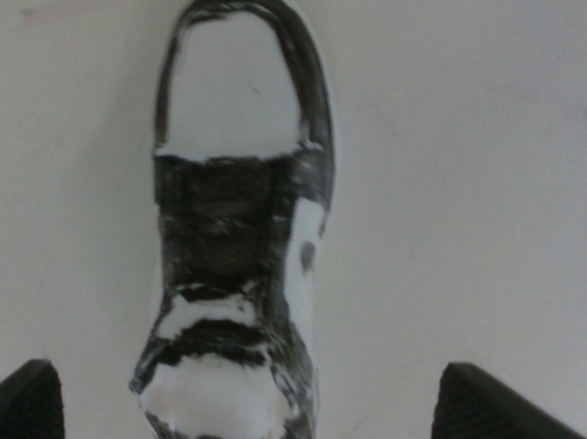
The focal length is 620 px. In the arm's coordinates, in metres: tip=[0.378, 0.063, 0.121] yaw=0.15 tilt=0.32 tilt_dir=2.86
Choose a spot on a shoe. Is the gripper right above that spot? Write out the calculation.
Shoe: at (222, 386)
Where the gripper would land: (309, 288)
Error right in the image ≈ -0.018 m
Error up in the image ≈ -0.019 m
Image right, in the arm's axes = (cos(yaw), sin(yaw)) = (cos(0.15), sin(0.15)) = (0.989, 0.149)
Image up, in the arm's axes = (-sin(yaw), cos(yaw)) = (-0.149, 0.989)
Move = error right · image right + error up · image up = -0.018 · (0.989, 0.149) + (-0.019) · (-0.149, 0.989) = (-0.015, -0.021) m
New position = tip + move = (0.378, 0.063) + (-0.015, -0.021) = (0.363, 0.042) m
Distance to move = √((-0.015)² + (-0.021)²) = 0.026 m
Lined up (within 0.02 m)? 0.026 ≥ 0.02, so no
